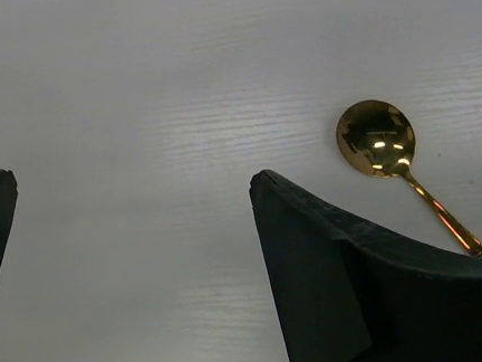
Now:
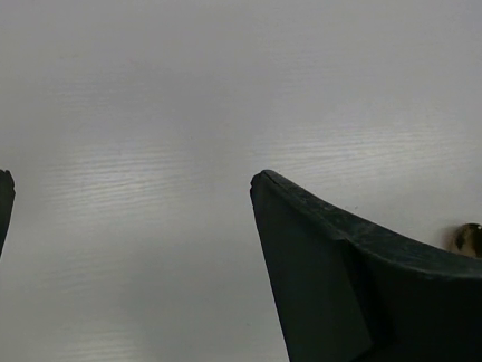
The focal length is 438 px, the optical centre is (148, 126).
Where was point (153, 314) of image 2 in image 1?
[194, 304]
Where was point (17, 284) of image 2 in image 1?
[51, 258]
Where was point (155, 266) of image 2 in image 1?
[196, 249]
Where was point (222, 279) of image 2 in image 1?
hidden
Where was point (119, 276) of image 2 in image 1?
[155, 258]
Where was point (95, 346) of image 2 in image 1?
[130, 333]
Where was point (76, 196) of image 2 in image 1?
[107, 164]
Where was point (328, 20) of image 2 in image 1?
out of view
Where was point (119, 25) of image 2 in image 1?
out of view
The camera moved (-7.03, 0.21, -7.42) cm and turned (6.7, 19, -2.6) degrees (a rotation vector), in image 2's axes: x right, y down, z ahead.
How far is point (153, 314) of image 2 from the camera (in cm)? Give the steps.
Same point in image 1: (194, 304)
Lens distortion: small
With the camera's turn undone = (194, 304) rotated by (-6.7, -19, 2.6) degrees = (35, 371)
Disparity in x = 35 − 153 = -118 px
Pixels from centre = 35 − 148 = -113 px
Depth = (focal length × move right − pixels from centre × move ahead) / disparity = (438 × (-7.03) − (-113) × (-7.42)) / (-118) = (-3079.14 − 838.46) / (-118) = -3917.6 / (-118) = 33.2 cm
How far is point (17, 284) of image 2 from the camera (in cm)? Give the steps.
Same point in image 1: (51, 258)
Lens distortion: small
With the camera's turn undone = (51, 258) rotated by (-6.7, -19, 2.6) degrees = (-139, 333)
Disparity in x = -139 − 17 = -156 px
Pixels from centre = -139 − 148 = -287 px
Depth = (focal length × move right − pixels from centre × move ahead) / disparity = (438 × (-7.03) − (-287) × (-7.42)) / (-156) = (-3079.14 − 2129.54) / (-156) = -5208.68 / (-156) = 33.4 cm
